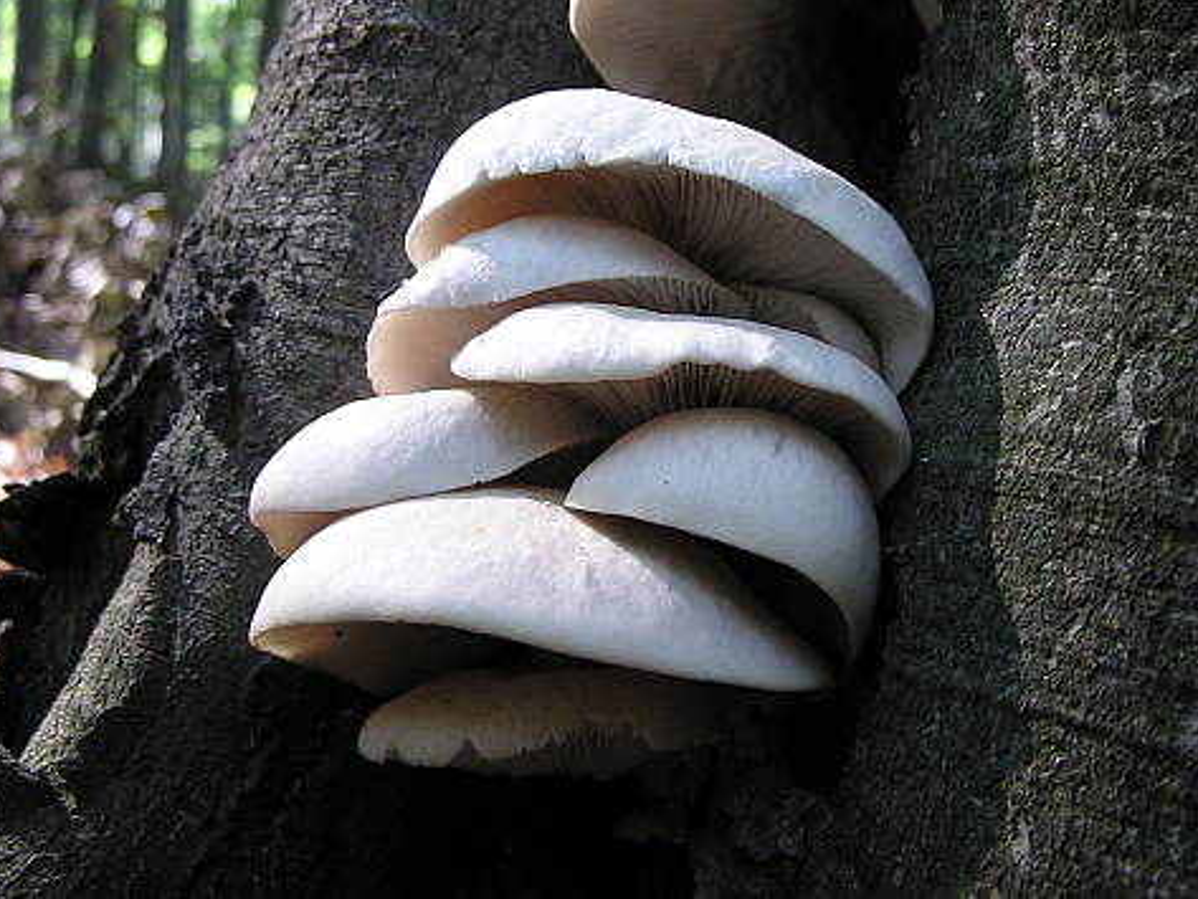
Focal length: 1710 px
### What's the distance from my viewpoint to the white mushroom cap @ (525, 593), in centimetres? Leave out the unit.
28

